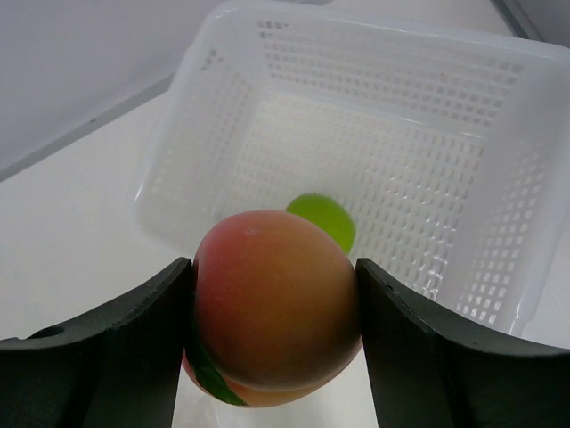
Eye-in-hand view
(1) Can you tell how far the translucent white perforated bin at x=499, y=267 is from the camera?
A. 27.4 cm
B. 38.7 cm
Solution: A
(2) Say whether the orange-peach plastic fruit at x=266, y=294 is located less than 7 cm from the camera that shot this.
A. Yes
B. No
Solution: B
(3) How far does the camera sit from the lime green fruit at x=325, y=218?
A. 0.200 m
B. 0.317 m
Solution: B
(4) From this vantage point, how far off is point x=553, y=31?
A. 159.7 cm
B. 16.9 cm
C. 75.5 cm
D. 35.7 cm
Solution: D
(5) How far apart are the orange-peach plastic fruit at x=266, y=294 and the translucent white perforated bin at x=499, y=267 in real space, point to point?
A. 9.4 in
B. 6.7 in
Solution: A
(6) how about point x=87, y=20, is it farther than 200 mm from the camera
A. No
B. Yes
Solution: B
